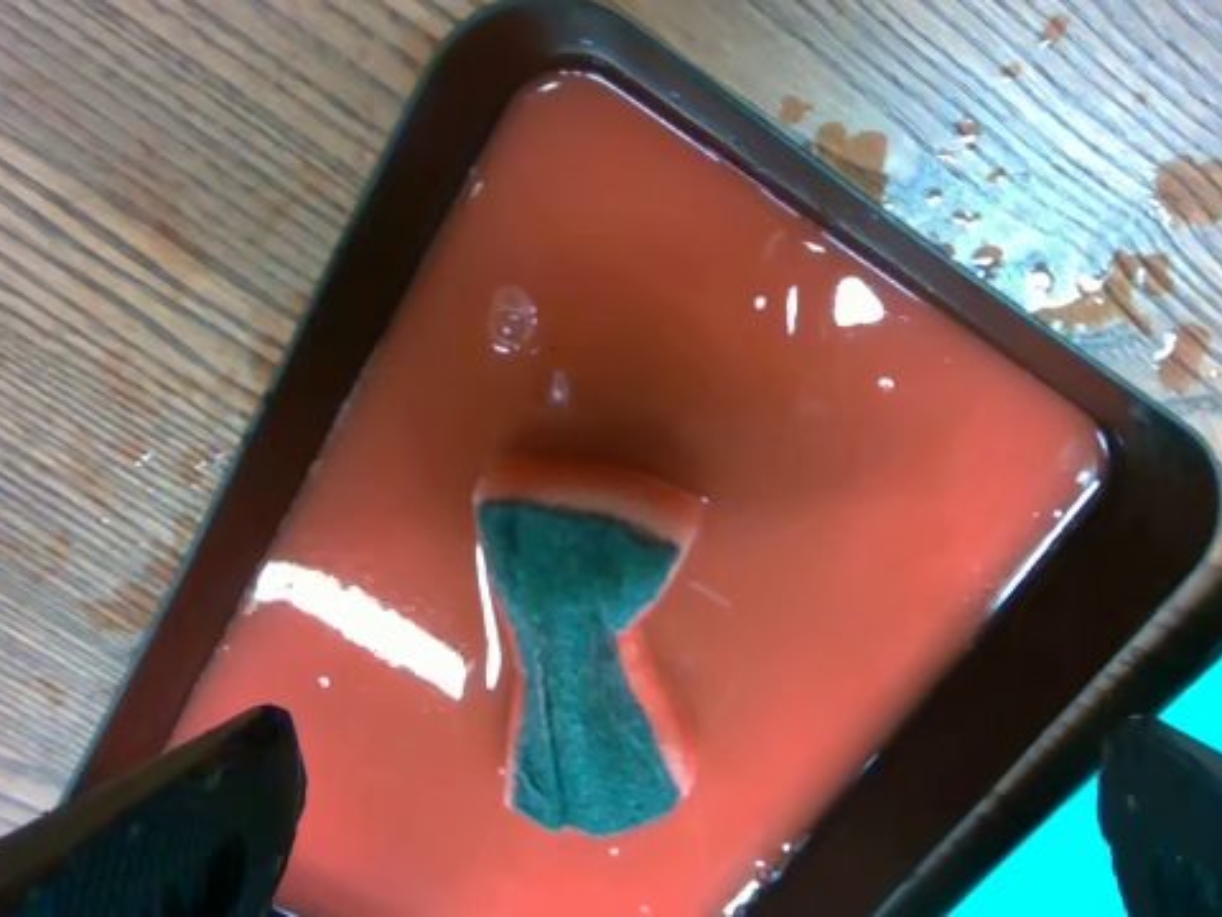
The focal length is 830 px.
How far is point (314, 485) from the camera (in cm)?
20.6
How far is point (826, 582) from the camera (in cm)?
22.0
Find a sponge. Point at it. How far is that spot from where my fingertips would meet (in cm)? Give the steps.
Where the fingertips would meet: pixel (694, 754), depth ≈ 9.5 cm
Sponge: pixel (584, 523), depth ≈ 18.8 cm
Ahead = object depth - fingertip depth = 18.8 - 9.5 = 9.3 cm
Right of the fingertips ≈ -2.6 cm
Down from the fingertips ≈ -2.0 cm
Distance = sqrt(ahead^2 + right^2 + down^2) = sqrt(9.3^2 + (-2.6)^2 + (-2.0)^2) = 9.9 cm
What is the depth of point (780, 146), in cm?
15.6
